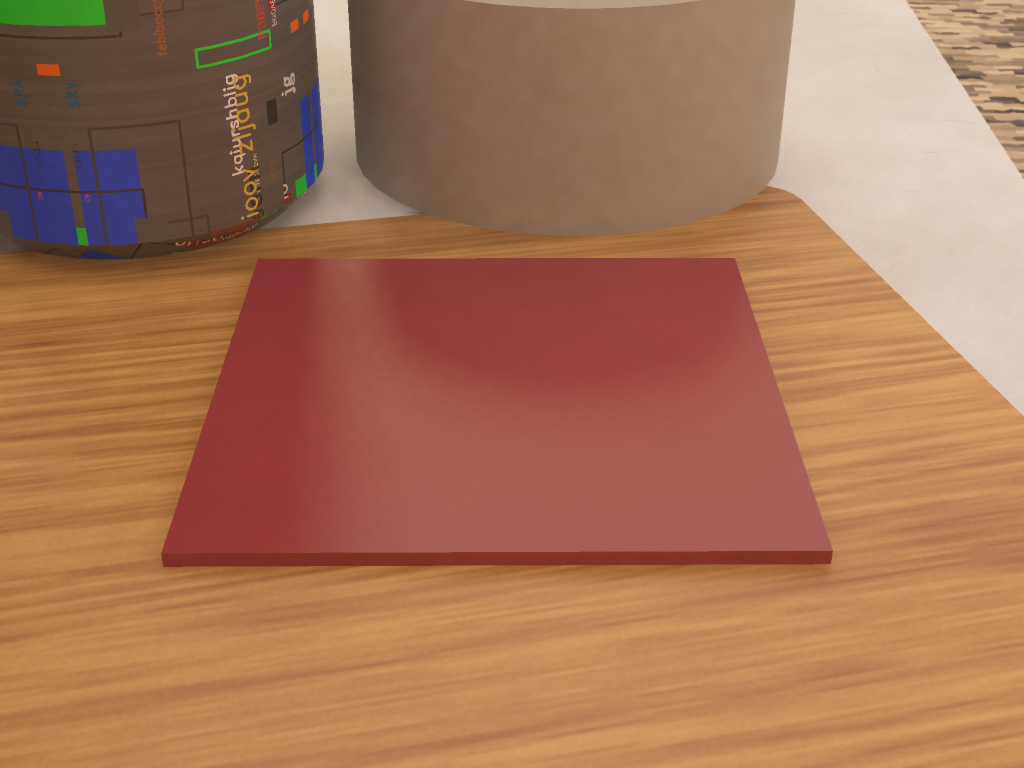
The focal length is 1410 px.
From the lens, pixel column 725, row 49 is about 0.286 metres away.
The camera is separated from the tile at pixel column 496, row 420 by 0.229 metres.
In this image, the depth of pixel column 727, row 162 is roughly 0.300 metres.
Pixel column 727, row 162 and the tile at pixel column 496, row 420 sit about 0.101 metres from each other.
